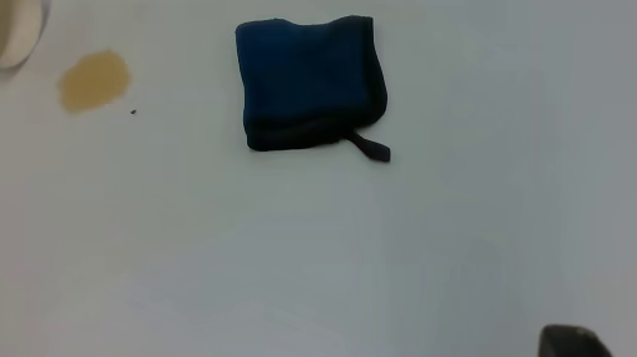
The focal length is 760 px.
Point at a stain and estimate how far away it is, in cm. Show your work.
Position in the image: (99, 77)
Edges: (61, 91), (129, 69)
Apparent size = sqrt((129 - 61)**2 + (91 - 69)**2) = 71 px
True size ~ 5.5 cm
Depth = focal length * true size / apparent size = 760 * 5.5 / 71 = 58.9 cm
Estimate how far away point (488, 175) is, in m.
0.535
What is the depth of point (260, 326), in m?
0.484
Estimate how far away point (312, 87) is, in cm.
57.3
